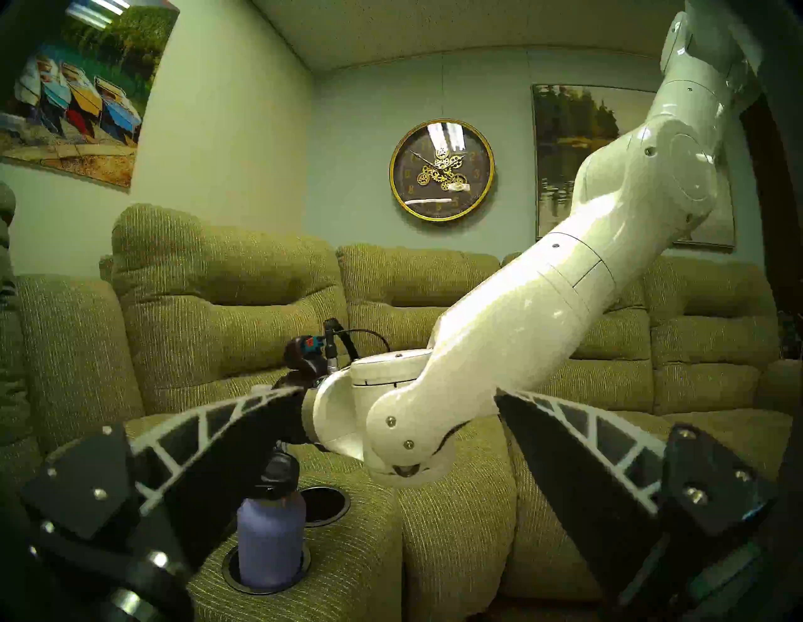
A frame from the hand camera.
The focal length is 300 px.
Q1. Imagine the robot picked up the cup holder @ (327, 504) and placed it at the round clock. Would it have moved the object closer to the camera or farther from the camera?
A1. farther

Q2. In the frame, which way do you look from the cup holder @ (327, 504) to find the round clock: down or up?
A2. up

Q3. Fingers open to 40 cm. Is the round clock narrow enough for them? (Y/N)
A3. N

